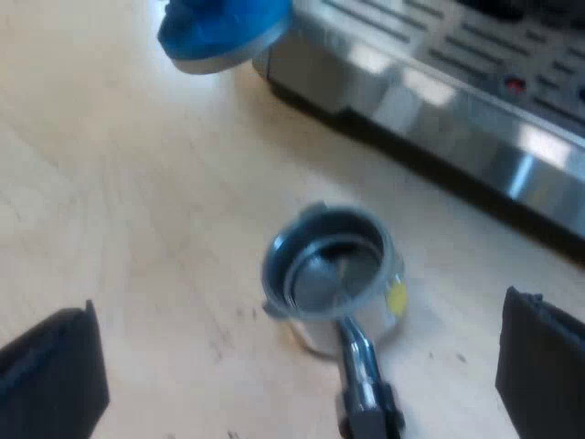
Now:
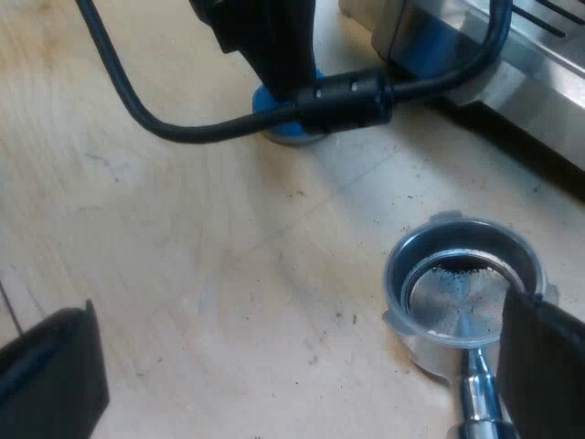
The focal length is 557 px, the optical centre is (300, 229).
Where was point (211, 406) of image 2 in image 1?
[124, 412]
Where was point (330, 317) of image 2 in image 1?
[232, 316]
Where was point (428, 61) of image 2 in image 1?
[301, 79]
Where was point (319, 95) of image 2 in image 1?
moved
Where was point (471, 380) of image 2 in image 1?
[351, 346]
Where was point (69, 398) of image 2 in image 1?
on the gripper
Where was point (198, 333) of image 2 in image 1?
[107, 347]
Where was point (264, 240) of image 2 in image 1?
[166, 255]
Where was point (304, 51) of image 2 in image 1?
moved
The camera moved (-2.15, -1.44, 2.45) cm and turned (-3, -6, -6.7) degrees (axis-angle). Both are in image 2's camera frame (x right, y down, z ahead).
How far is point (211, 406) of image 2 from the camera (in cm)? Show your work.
Same point in image 1: (124, 412)
Lens distortion: small
Corrected for the turn = (124, 412) rotated by (3, 6, 6.7) degrees = (171, 358)
Parallax in y = 358 - 406 = -48 px
Pixels from centre = 358 - 229 = 129 px
Depth = (focal length * move down - pixels from centre * move ahead) / parallax = (557 * (-1.44) - 129 * 2.45) / (-48) = (-802.08 - 316.05) / (-48) = -1118.13 / (-48) = 23.3 cm
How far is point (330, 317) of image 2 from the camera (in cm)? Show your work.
Same point in image 1: (232, 316)
Lens distortion: small
Corrected for the turn = (232, 316) rotated by (3, 6, 6.7) degrees = (283, 281)
Parallax in x = 283 - 330 = -47 px
Pixels from centre = 283 - 300 = -17 px
Depth = (focal length * move right - pixels from centre * move ahead) / parallax = (557 * (-2.15) - (-17) * 2.45) / (-47) = (-1197.55 - (-41.65)) / (-47) = -1155.9 / (-47) = 24.6 cm
